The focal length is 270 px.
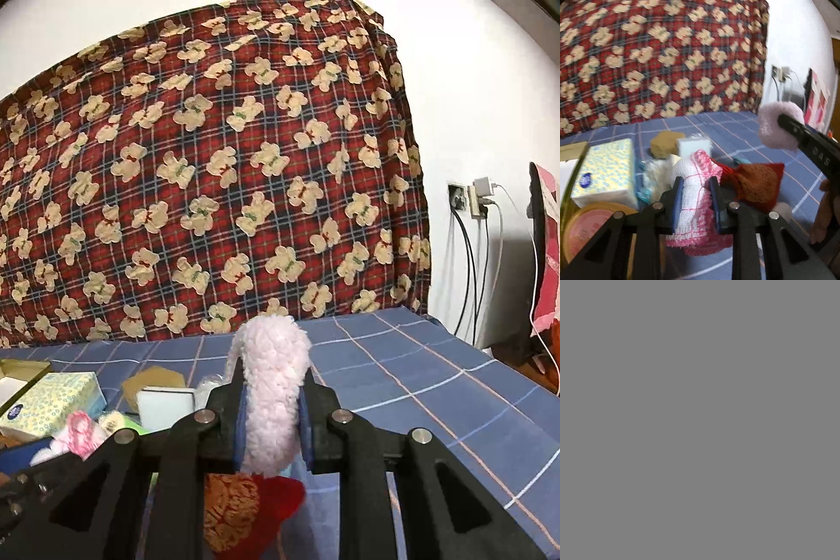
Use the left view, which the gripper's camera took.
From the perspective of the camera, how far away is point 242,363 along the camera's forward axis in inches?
4.20

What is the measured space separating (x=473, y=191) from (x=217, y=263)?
27.86 inches

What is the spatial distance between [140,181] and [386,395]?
1.731ft

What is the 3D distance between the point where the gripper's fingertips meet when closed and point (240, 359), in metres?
0.024

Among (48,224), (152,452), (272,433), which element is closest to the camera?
(152,452)

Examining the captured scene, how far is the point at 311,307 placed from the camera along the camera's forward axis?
0.546m

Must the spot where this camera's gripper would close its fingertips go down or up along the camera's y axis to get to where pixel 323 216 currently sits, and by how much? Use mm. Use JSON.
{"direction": "up", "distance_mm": 168}

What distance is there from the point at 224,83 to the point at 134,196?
0.287 meters

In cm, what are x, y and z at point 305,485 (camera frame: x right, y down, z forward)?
(2.2, 16.0, 16.1)

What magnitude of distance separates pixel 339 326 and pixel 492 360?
299mm

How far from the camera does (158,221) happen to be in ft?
1.485

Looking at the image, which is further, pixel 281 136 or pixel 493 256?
pixel 493 256

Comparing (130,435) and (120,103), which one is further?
(120,103)

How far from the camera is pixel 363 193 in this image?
1.716 ft

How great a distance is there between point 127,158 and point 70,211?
0.162 m

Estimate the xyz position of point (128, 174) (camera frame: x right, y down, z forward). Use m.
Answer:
(-0.284, -0.206, 0.415)

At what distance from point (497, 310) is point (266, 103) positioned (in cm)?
86.2

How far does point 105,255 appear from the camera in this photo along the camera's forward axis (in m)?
0.437

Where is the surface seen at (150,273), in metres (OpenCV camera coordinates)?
(-0.249, -0.015, 0.470)

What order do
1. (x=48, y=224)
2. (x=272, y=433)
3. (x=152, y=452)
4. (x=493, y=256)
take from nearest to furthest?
(x=152, y=452), (x=272, y=433), (x=48, y=224), (x=493, y=256)

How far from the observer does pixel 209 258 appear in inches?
19.59

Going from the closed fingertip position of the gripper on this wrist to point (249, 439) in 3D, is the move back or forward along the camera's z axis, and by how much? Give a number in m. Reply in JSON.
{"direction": "back", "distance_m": 0.044}

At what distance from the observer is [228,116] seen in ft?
1.471

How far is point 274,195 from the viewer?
0.495 meters

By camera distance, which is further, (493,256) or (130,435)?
(493,256)

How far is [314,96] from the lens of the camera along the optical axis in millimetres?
465

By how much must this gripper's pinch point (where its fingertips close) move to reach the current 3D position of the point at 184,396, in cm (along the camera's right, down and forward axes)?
(-8.3, 6.1, 8.8)
